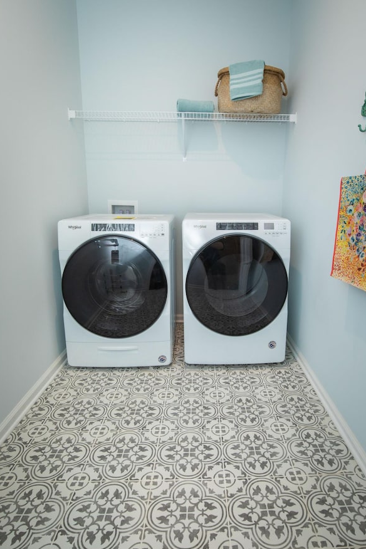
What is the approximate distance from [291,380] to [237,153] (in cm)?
157

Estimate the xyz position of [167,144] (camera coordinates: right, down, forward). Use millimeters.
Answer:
(-111, -933, 2212)

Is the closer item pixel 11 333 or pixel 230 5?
pixel 11 333

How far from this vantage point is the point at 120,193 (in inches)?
90.2

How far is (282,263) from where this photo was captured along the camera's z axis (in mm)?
1682

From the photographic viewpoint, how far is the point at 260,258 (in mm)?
1664

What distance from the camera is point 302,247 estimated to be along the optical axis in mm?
1845

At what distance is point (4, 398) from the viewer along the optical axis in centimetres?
131

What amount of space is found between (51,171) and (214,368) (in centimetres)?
149

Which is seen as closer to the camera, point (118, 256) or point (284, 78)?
point (118, 256)

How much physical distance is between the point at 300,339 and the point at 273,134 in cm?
143

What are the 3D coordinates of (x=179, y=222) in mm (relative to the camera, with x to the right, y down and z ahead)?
(-27, -397, 2336)

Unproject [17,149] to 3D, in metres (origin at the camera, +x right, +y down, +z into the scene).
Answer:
(-0.76, -0.57, 1.40)

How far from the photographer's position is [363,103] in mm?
1222

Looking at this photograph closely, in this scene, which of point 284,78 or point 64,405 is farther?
point 284,78

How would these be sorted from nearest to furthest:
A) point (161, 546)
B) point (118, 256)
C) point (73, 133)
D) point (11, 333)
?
point (161, 546) → point (11, 333) → point (118, 256) → point (73, 133)

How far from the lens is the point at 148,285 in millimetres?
1691

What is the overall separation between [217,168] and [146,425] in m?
1.75

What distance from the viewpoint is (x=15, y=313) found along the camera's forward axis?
140 centimetres

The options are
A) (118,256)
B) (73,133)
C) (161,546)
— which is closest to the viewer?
(161,546)

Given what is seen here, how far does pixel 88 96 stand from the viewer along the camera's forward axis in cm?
215

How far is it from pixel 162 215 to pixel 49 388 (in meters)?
1.25

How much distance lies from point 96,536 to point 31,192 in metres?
1.45
